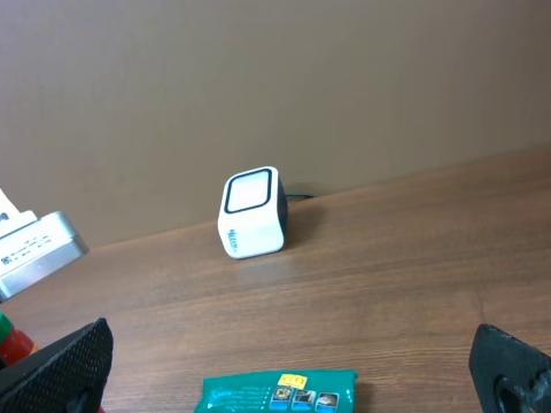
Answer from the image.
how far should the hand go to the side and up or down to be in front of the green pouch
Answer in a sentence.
To aim the arm at the green pouch, jog it 0.5 cm to the left and 17.3 cm down.
